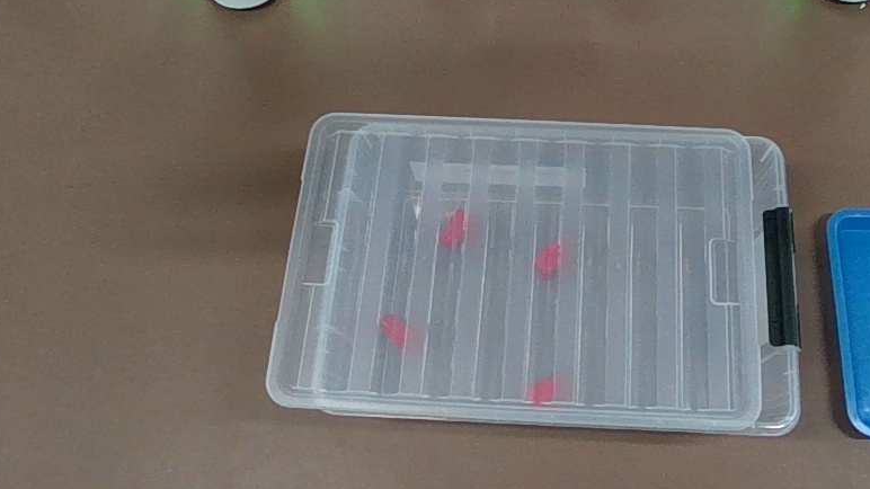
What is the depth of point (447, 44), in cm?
127.6
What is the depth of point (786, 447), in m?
1.025
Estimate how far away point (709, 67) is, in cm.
124.6
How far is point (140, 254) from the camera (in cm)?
115.0
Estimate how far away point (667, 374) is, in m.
0.883
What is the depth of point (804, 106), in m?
1.218
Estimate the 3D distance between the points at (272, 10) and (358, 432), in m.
0.743
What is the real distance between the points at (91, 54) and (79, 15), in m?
0.093
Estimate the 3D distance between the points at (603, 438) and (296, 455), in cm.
42.9
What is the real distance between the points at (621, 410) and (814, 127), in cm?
61.3
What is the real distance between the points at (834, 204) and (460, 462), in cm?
68.5
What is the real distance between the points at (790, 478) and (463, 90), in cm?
77.6
